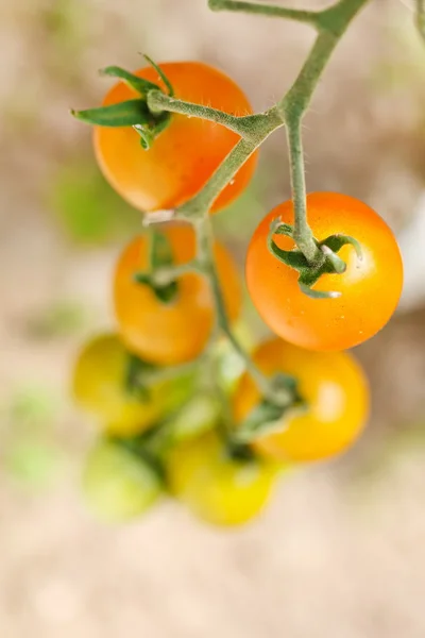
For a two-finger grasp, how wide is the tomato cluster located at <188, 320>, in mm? I'd put it at 65 mm.
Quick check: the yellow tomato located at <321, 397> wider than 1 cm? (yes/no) Yes
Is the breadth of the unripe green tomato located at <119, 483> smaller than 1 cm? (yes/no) No
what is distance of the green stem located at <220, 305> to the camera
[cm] Close to 21.3 cm.
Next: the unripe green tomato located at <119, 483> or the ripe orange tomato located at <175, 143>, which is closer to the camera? The ripe orange tomato is nearer the lens.
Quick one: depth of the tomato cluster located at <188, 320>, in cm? 22.1 cm.
